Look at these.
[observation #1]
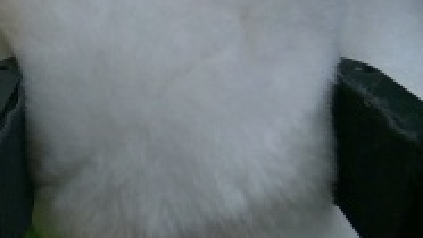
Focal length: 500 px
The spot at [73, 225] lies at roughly 9.8 cm from the camera.
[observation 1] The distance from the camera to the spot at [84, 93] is 9.7 cm.
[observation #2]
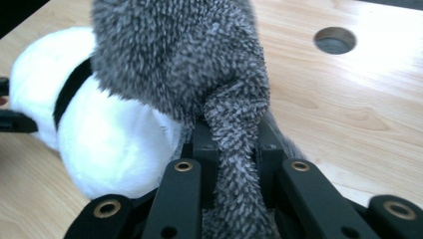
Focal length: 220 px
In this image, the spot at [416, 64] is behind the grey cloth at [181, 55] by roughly 15.7 cm.
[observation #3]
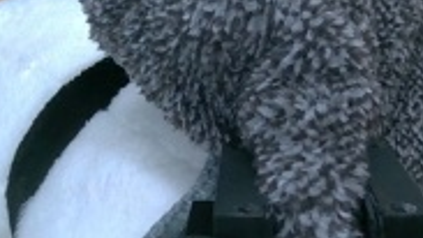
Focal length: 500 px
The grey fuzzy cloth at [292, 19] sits 8.7 cm from the camera.
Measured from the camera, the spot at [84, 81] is 17.7 cm away.
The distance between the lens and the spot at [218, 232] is 7.5 cm.
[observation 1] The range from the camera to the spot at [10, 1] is 10.3 cm.
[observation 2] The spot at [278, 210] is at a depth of 7.3 cm.
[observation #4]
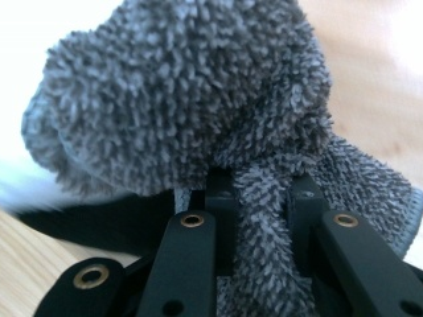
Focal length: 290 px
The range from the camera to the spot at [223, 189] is 7.9 cm.
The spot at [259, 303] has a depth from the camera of 7.2 cm.
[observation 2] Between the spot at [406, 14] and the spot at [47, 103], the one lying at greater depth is the spot at [406, 14].
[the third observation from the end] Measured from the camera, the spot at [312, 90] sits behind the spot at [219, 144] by 16.7 cm.
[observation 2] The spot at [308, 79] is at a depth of 25.4 cm.
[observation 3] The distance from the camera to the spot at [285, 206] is 7.9 cm.
